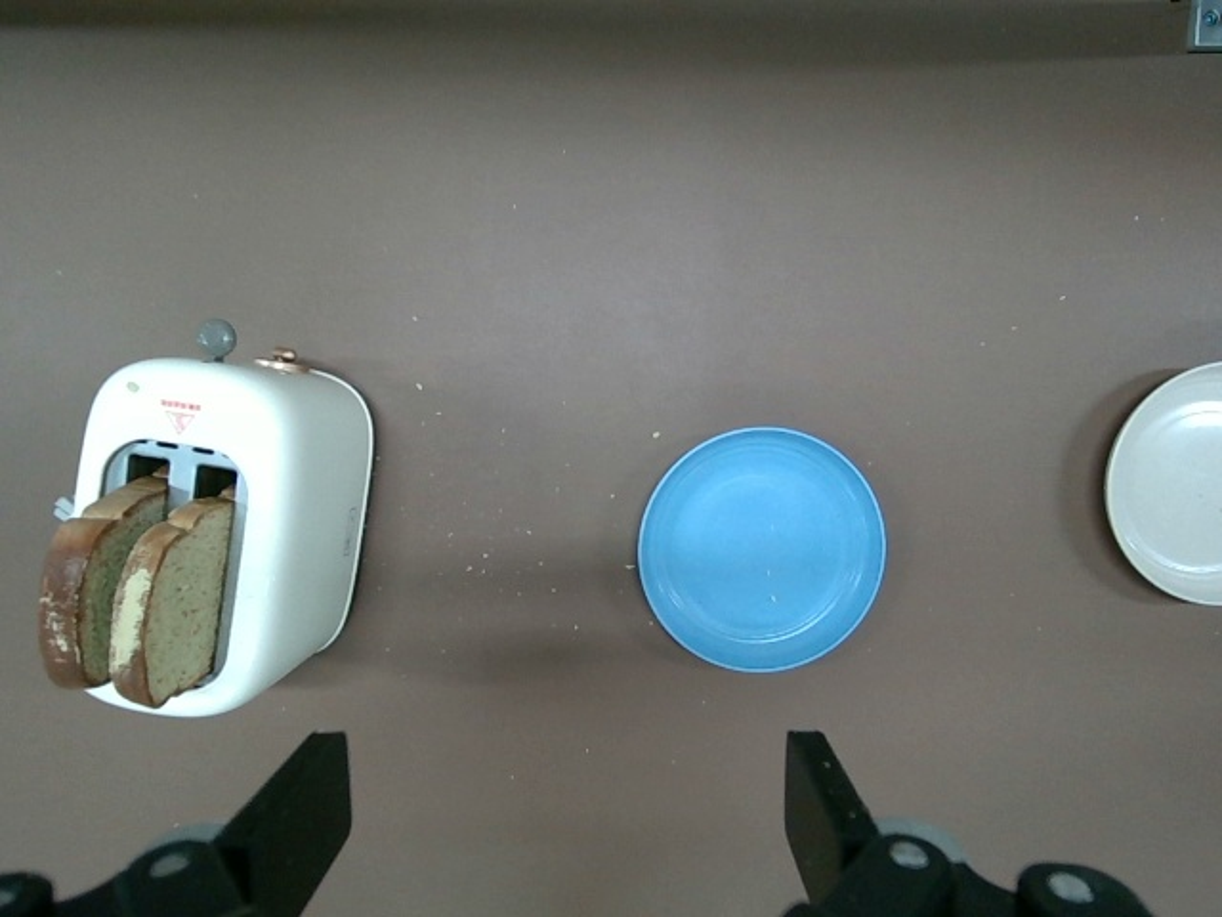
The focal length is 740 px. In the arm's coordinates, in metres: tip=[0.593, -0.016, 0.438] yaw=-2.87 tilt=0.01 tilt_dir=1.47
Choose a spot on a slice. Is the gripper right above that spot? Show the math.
Slice: pixel (90, 545)
Going straight down, the gripper lands at: (608, 487)
Gap right in the picture ≈ -0.264 m
Gap up in the picture ≈ 0.005 m (measured parallel to the ground, though from here the point appears below the landing spot)
Picture right, in the arm's axes = (cos(yaw), sin(yaw)) = (cos(-2.87), sin(-2.87)) = (-0.963, -0.268)
Picture up, in the arm's axes = (-sin(yaw), cos(yaw)) = (0.268, -0.963)
Move = gap right × picture right + gap up × picture up = -0.264 × (-0.963, -0.268) + 0.005 × (0.268, -0.963) = (0.256, 0.066) m
Goal = tip + move = (0.593, -0.016) + (0.256, 0.066) = (0.849, 0.050) m
Length of the move = √(0.256² + 0.066²) = 0.264 m
Lined up (within 0.02 m)? 0.264 ≥ 0.02, so no
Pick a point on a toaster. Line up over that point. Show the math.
Toaster: pixel (277, 430)
Going straight down, the gripper lands at: (608, 487)
Gap right in the picture ≈ -0.195 m
Gap up in the picture ≈ 0.060 m
Picture right, in the arm's axes = (cos(yaw), sin(yaw)) = (cos(-2.87), sin(-2.87)) = (-0.963, -0.268)
Picture up, in the arm's axes = (-sin(yaw), cos(yaw)) = (0.268, -0.963)
Move = gap right × picture right + gap up × picture up = -0.195 × (-0.963, -0.268) + 0.060 × (0.268, -0.963) = (0.204, -0.006) m
Goal = tip + move = (0.593, -0.016) + (0.204, -0.006) = (0.797, -0.022) m
Length of the move = √(0.204² + (-0.006)²) = 0.204 m
Lined up before the move (within 0.02 m)? 0.204 ≥ 0.02, so no
